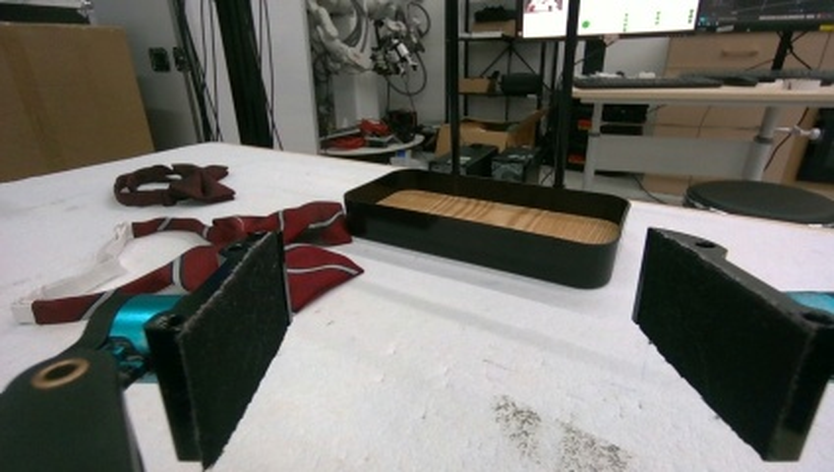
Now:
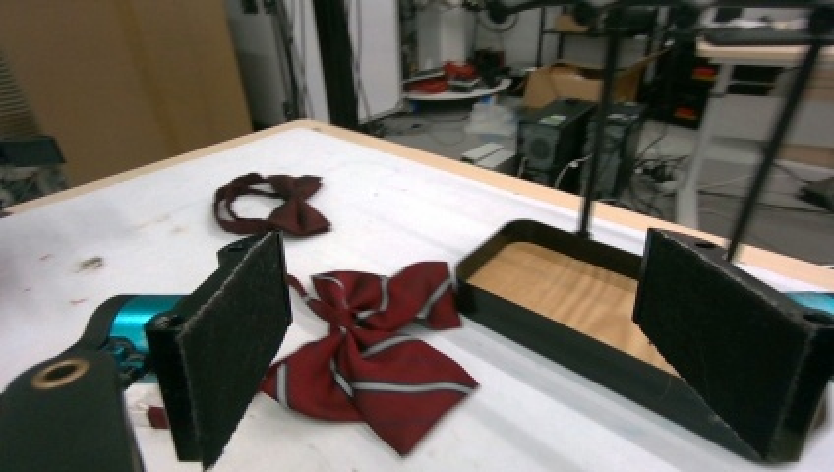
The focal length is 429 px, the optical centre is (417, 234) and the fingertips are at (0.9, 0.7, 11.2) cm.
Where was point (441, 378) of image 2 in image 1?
[328, 263]
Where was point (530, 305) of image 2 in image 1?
[415, 209]
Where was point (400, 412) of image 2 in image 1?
[291, 285]
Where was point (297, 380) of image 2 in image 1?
[191, 269]
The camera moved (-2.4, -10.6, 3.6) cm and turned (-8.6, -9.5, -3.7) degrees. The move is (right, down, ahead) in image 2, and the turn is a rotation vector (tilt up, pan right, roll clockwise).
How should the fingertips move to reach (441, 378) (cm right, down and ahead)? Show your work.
Match in image 1: (328, 263)
Lens distortion: small
With the camera's turn undone = (328, 263) rotated by (8.6, 9.5, 3.7) degrees = (401, 195)
Disparity in y = 195 − 378 = -183 px
Pixels from centre = 195 − 234 = -39 px
Depth = (focal length × move down − pixels from centre × move ahead) / disparity = (429 × (-10.6) − (-39) × 3.6) / (-183) = (-4547.4 − (-140.4)) / (-183) = -4407 / (-183) = 24.1 cm
Right of the camera = (x − centre x) × depth / focal length = (441 − 417) × 24.1 / 429 = 1.3 cm
Down from the camera = (y − centre y) × depth / focal length = (378 − 234) × 24.1 / 429 = 8.1 cm
From the fingertips = (right, down, depth) − fingertips = (1.3, 8.1, 24.1) − (0.9, 0.7, 11.2) = (0.4, 7.4, 12.9) cm
Between the fingers? no
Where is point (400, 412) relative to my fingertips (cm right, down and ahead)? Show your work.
Match in image 1: (291, 285)
Lens distortion: small
With the camera's turn undone = (291, 285) rotated by (8.6, 9.5, 3.7) degrees = (365, 214)
Disparity in y = 214 − 412 = -198 px
Pixels from centre = 214 − 234 = -20 px
Depth = (focal length × move down − pixels from centre × move ahead) / disparity = (429 × (-10.6) − (-20) × 3.6) / (-198) = (-4547.4 − (-72)) / (-198) = -4475.4 / (-198) = 22.6 cm
Right of the camera = (x − centre x) × depth / focal length = (400 − 417) × 22.6 / 429 = -0.9 cm
Down from the camera = (y − centre y) × depth / focal length = (412 − 234) × 22.6 / 429 = 9.4 cm
From the fingertips = (right, down, depth) − fingertips = (-0.9, 9.4, 22.6) − (0.9, 0.7, 11.2) = (-1.8, 8.7, 11.4) cm
Between the fingers? no
